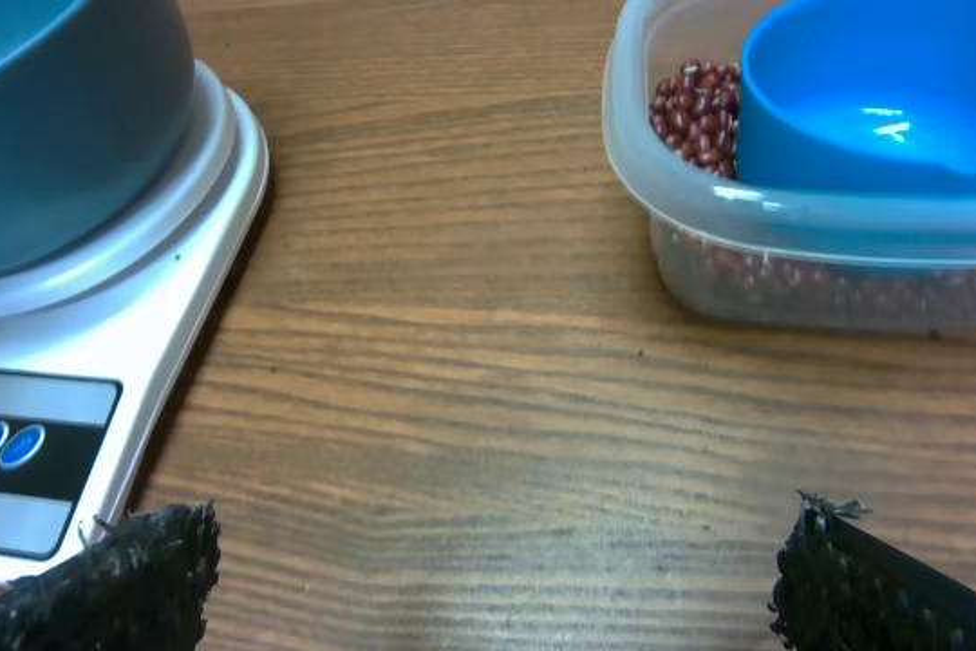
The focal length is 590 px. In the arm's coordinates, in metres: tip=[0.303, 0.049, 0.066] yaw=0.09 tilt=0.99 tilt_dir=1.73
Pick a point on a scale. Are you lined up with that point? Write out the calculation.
Scale: at (64, 337)
Where the gripper would land if it went straight down: (537, 598)
Gap right in the picture ≈ -0.161 m
Gap up in the picture ≈ 0.081 m
Picture right, in the arm's axes = (cos(yaw), sin(yaw)) = (cos(0.09), sin(0.09)) = (0.996, 0.090)
Picture up, in the arm's axes = (-sin(yaw), cos(yaw)) = (-0.090, 0.996)
Move = gap right × picture right + gap up × picture up = -0.161 × (0.996, 0.090) + 0.081 × (-0.090, 0.996) = (-0.168, 0.066) m
New position = tip + move = (0.303, 0.049) + (-0.168, 0.066) = (0.135, 0.115) m
Distance to move = √((-0.168)² + 0.066²) = 0.180 m
Lined up (within 0.02 m)? 0.180 ≥ 0.02, so no
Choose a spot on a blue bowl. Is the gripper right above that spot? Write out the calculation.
Blue bowl: at (60, 129)
Where the gripper would land if it went straight down: (537, 598)
Gap right in the picture ≈ -0.127 m
Gap up in the picture ≈ 0.113 m
Picture right, in the arm's axes = (cos(yaw), sin(yaw)) = (cos(0.09), sin(0.09)) = (0.996, 0.090)
Picture up, in the arm's axes = (-sin(yaw), cos(yaw)) = (-0.090, 0.996)
Move = gap right × picture right + gap up × picture up = -0.127 × (0.996, 0.090) + 0.113 × (-0.090, 0.996) = (-0.137, 0.101) m
New position = tip + move = (0.303, 0.049) + (-0.137, 0.101) = (0.166, 0.150) m
Distance to move = √((-0.137)² + 0.101²) = 0.170 m
Lined up (within 0.02 m)? 0.170 ≥ 0.02, so no
